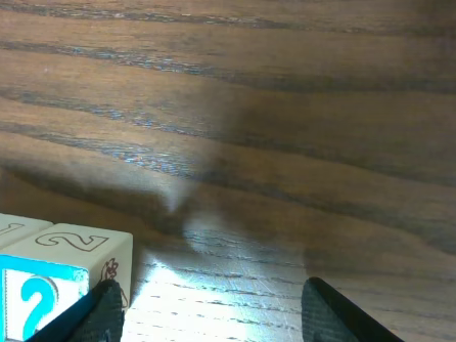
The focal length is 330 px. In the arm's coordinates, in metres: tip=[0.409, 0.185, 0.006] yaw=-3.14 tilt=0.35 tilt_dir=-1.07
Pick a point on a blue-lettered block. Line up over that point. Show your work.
Blue-lettered block: pixel (48, 267)
Spot straight below the gripper: (215, 282)
Gap right in the picture ≈ -0.040 m
Gap up in the picture ≈ 0.013 m
Picture right, in the arm's axes = (cos(yaw), sin(yaw)) = (cos(-3.14), sin(-3.14)) = (-1.000, -0.002)
Picture up, in the arm's axes = (-sin(yaw), cos(yaw)) = (0.002, -1.000)
Move = gap right × picture right + gap up × picture up = -0.040 × (-1.000, -0.002) + 0.013 × (0.002, -1.000) = (0.040, -0.013) m
New position = tip + move = (0.409, 0.185) + (0.040, -0.013) = (0.449, 0.172) m
Length of the move = √(0.040² + (-0.013)²) = 0.042 m
Lined up before the move (within 0.02 m)? 0.042 ≥ 0.02, so no
